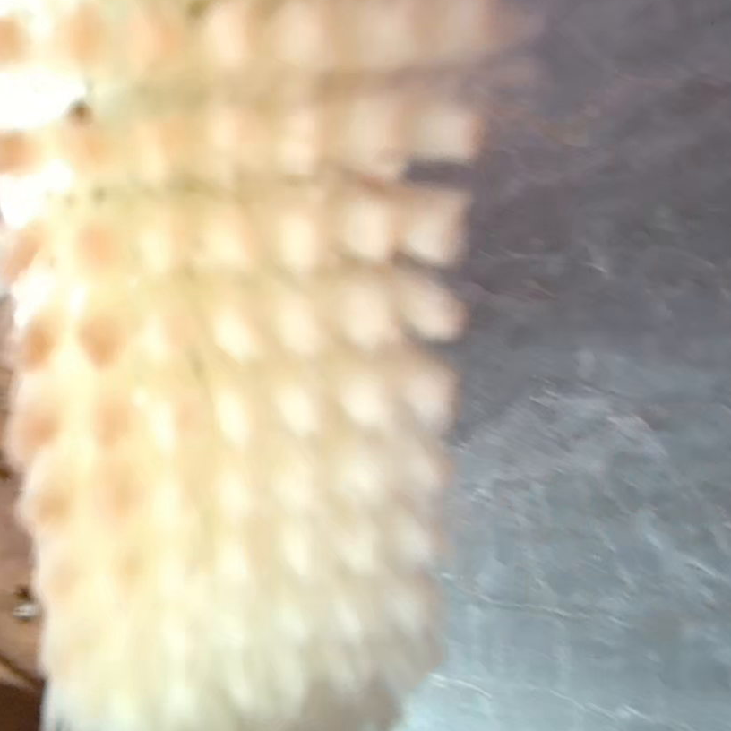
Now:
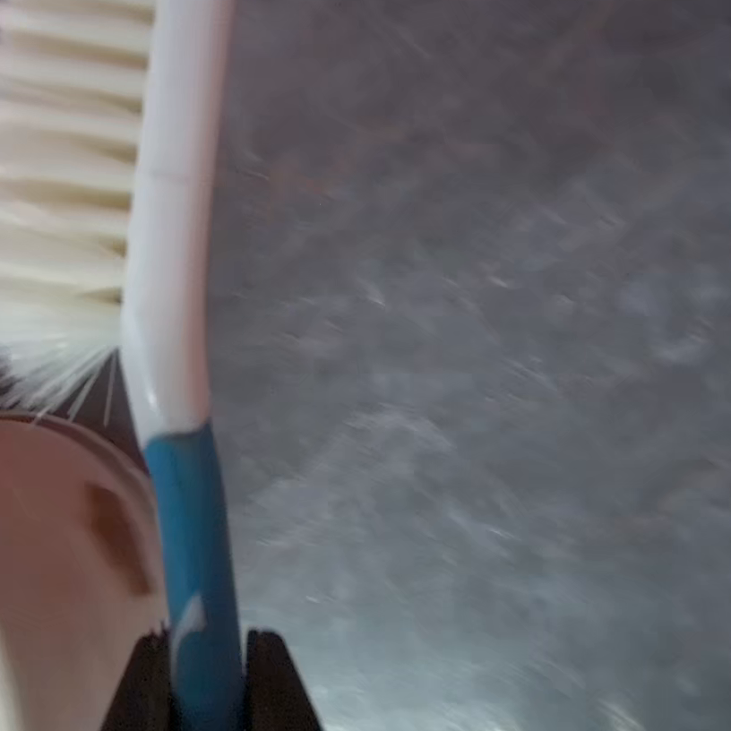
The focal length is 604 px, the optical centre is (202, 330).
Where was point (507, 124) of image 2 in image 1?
out of view
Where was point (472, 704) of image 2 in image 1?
out of view
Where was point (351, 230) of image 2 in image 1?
[586, 185]
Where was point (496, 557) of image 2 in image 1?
[696, 597]
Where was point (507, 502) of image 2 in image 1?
[727, 536]
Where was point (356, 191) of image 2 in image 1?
[601, 141]
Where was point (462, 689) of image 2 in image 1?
out of view
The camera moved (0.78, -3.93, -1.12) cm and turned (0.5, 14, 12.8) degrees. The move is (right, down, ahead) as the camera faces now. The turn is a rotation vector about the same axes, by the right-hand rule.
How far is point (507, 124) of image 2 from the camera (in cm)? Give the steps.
In image 1: out of view, so can't triangulate
Depth by eye ~ 30.6 cm
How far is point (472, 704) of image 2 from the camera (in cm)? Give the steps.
In image 1: out of view, so can't triangulate
Depth by eye ~ 27.8 cm
